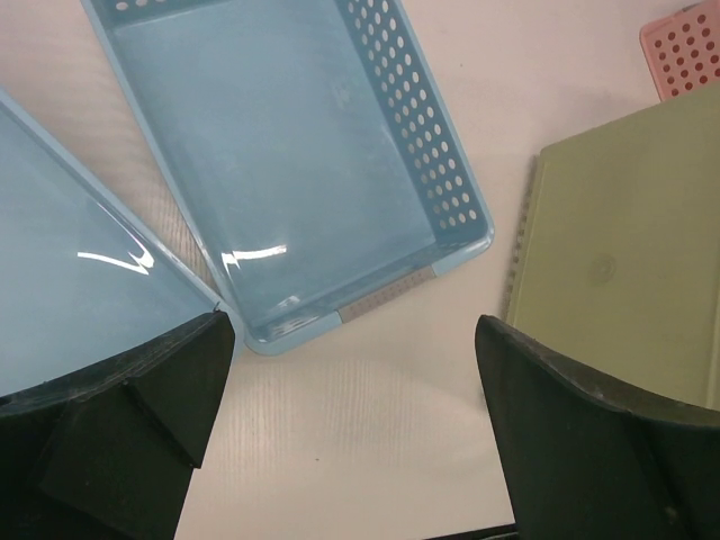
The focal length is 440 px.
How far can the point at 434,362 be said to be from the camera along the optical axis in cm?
42.2

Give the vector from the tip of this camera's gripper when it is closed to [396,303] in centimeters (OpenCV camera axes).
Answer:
(3.4, 1.1, 26.4)

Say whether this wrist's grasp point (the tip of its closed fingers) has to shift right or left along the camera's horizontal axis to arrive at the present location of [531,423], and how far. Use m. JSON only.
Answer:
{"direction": "right", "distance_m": 0.041}

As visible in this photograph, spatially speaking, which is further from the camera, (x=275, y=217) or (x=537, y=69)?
(x=537, y=69)

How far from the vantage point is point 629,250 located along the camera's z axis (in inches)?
12.70

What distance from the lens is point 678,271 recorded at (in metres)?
0.284

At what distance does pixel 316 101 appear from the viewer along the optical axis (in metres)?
0.399

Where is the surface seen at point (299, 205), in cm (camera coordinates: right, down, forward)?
(-5.8, -6.1, 39.0)

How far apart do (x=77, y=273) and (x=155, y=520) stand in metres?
0.300

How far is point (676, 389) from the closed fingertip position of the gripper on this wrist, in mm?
234

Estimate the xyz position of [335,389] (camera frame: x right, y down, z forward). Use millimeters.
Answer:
(-26, 103, 392)

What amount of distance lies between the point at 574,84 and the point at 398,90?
235 millimetres

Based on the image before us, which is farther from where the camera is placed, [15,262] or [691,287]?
[15,262]

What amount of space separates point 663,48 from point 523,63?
0.180 meters

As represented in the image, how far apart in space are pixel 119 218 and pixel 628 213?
15.52 inches

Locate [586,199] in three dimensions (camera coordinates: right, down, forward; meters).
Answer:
(0.191, -0.064, 0.376)

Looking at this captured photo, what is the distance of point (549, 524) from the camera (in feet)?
0.290

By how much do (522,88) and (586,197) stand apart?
162 millimetres

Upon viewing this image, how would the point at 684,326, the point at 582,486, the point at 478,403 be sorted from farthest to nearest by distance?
the point at 478,403
the point at 684,326
the point at 582,486

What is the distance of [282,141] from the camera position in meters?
0.388

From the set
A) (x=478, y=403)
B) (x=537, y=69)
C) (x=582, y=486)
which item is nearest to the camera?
(x=582, y=486)

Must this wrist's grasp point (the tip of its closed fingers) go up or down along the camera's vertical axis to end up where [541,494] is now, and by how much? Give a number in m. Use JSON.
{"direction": "down", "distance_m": 0.030}

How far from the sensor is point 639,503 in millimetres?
61

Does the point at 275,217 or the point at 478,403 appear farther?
the point at 478,403

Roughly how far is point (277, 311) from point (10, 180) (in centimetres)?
22.2

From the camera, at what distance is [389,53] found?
0.375 meters

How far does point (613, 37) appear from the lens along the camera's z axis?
1.668 ft
